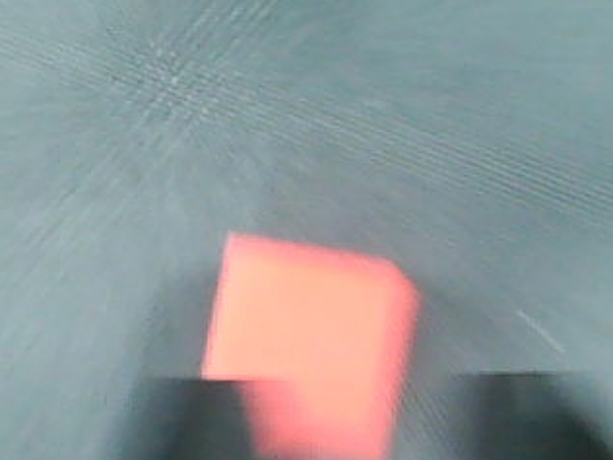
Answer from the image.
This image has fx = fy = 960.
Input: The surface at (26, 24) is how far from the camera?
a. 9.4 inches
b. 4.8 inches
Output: a. 9.4 inches
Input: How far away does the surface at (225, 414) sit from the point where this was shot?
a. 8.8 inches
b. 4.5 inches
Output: b. 4.5 inches
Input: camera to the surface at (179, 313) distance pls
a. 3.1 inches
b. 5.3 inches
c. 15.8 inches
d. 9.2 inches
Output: d. 9.2 inches
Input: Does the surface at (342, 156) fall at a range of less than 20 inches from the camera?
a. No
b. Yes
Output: b. Yes
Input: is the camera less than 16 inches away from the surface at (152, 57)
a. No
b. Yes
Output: b. Yes
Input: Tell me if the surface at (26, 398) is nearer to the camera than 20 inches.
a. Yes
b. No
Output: a. Yes
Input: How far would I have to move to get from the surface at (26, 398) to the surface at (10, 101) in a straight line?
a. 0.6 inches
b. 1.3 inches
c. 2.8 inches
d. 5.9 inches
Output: c. 2.8 inches
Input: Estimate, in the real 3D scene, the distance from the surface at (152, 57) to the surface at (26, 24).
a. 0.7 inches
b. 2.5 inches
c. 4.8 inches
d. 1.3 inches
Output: d. 1.3 inches
